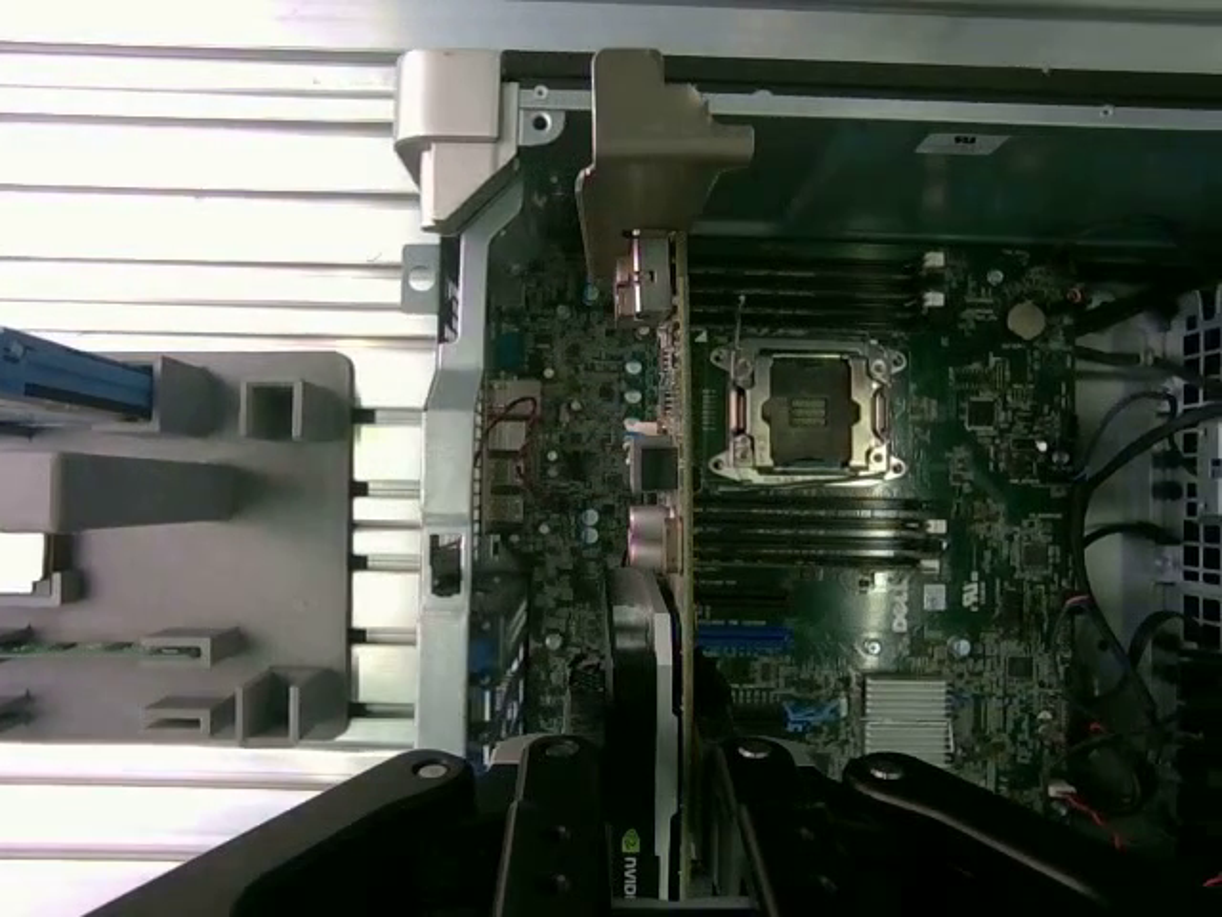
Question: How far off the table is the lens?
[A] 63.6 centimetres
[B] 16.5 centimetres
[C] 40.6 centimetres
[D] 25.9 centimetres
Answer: C

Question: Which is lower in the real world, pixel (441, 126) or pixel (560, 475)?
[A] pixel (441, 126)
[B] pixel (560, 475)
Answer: B

